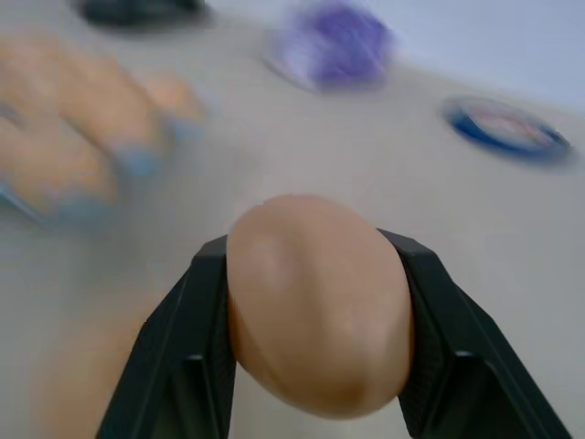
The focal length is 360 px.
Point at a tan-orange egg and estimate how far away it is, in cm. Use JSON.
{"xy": [314, 316], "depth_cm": 6.1}
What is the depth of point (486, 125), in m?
0.385
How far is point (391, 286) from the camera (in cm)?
6.6
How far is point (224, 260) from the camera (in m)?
0.075
